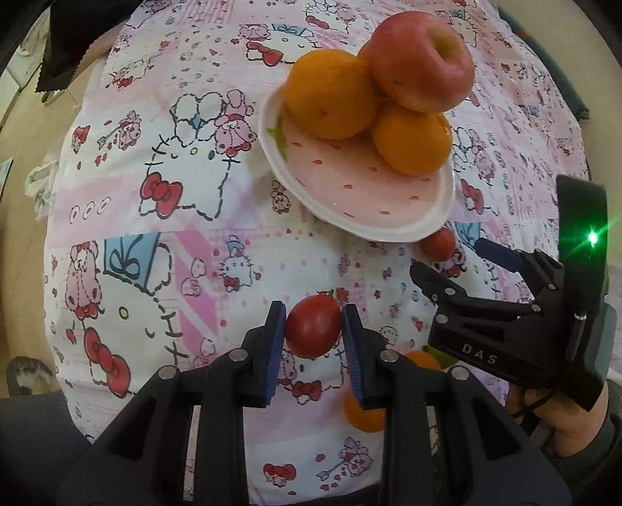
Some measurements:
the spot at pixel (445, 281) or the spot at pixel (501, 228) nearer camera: the spot at pixel (445, 281)
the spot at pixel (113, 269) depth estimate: 0.130 m
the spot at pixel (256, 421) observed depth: 0.140 m
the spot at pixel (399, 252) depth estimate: 0.201 m
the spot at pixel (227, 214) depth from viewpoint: 0.164 m
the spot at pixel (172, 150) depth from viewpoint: 0.166 m
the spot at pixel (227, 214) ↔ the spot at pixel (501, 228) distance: 0.320 m
